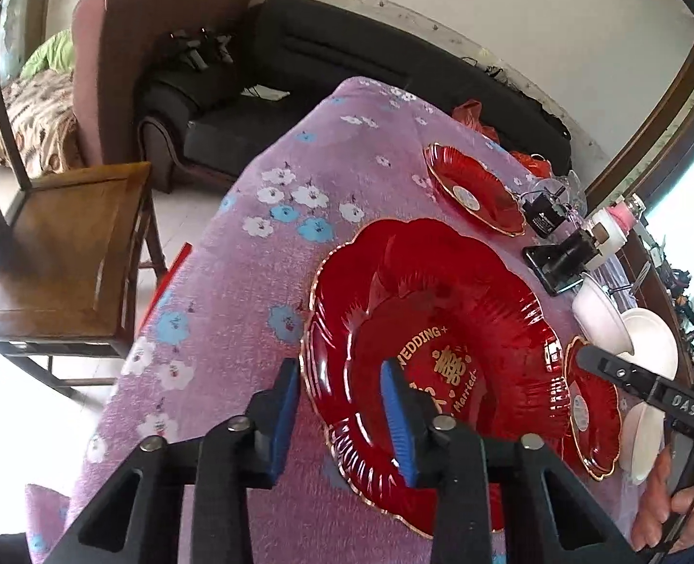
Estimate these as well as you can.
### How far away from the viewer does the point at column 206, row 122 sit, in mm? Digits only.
834

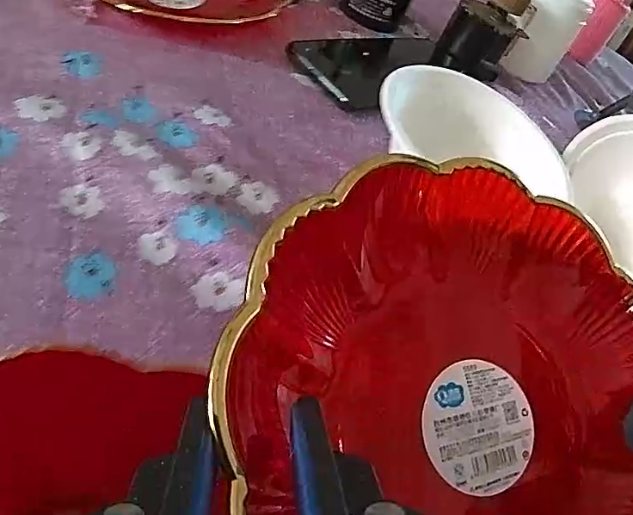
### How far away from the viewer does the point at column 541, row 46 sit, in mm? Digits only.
449

